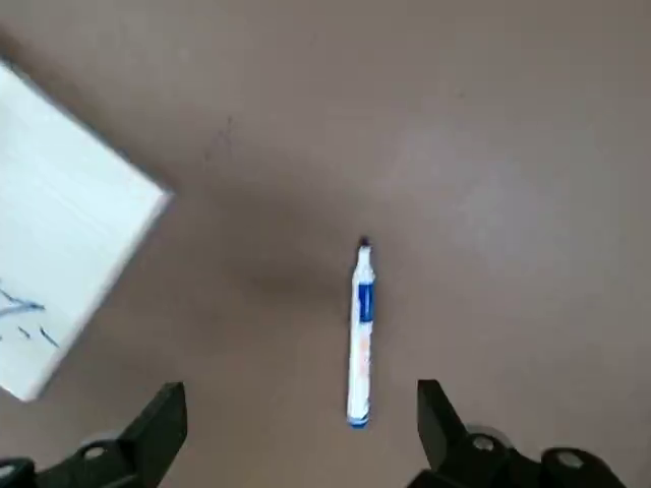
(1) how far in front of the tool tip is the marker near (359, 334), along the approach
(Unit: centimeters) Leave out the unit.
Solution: 11.4
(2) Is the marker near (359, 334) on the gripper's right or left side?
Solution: right
